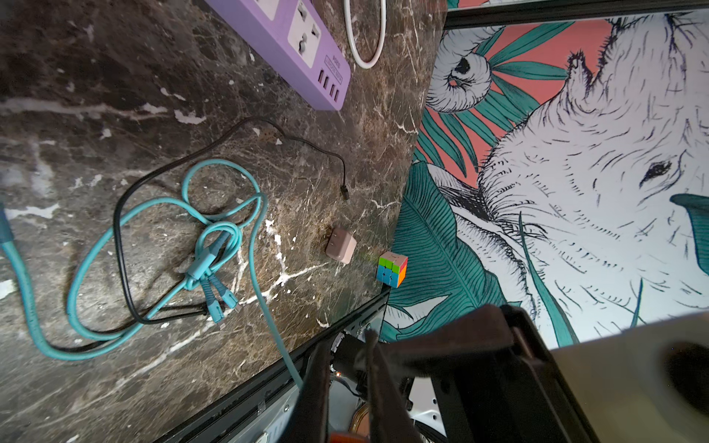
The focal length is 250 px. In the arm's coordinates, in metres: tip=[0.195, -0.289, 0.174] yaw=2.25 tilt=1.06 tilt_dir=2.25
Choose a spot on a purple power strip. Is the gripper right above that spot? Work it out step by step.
Purple power strip: at (330, 82)
Going straight down, the gripper lands at: (138, 240)
Error right in the picture: about 0.181 m
Error up in the picture: about 0.086 m
Picture right, in the arm's axes = (cos(yaw), sin(yaw)) = (cos(2.25), sin(2.25)) = (-0.628, 0.778)
Picture up, in the arm's axes = (-sin(yaw), cos(yaw)) = (-0.778, -0.628)
Move = error right * picture right + error up * picture up = 0.181 * (-0.628, 0.778) + 0.086 * (-0.778, -0.628) = (-0.181, 0.087) m
New position = tip + move = (0.195, -0.289) + (-0.181, 0.087) = (0.014, -0.202) m
Distance to move = sqrt((-0.181)^2 + 0.087^2) = 0.201 m
Lined up (within 0.02 m)? 0.201 >= 0.02, so no
